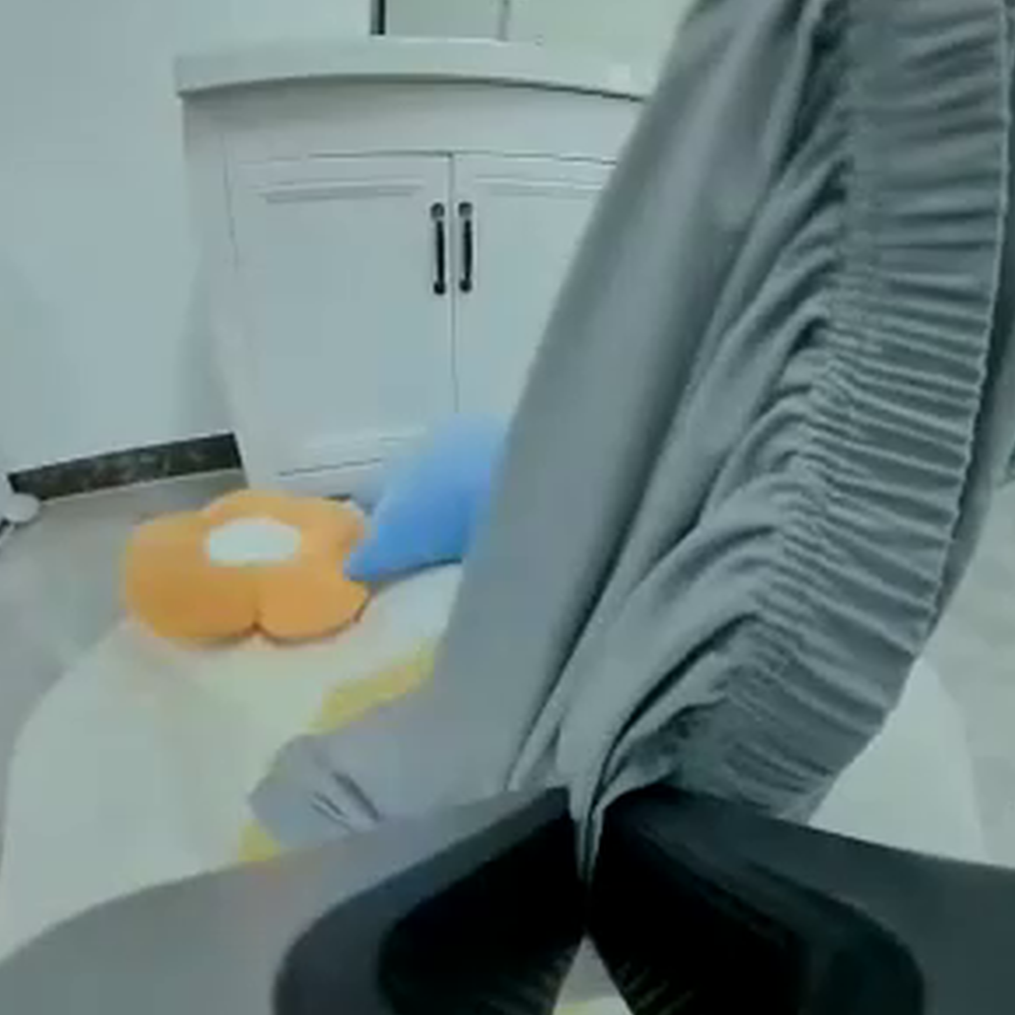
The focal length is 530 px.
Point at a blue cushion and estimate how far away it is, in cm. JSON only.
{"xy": [421, 509], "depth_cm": 57.3}
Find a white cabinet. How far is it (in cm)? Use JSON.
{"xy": [411, 278], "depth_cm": 67.1}
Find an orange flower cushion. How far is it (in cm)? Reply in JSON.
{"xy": [236, 572], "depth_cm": 47.8}
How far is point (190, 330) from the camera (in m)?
0.951
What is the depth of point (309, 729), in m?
0.427
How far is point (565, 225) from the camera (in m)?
0.700
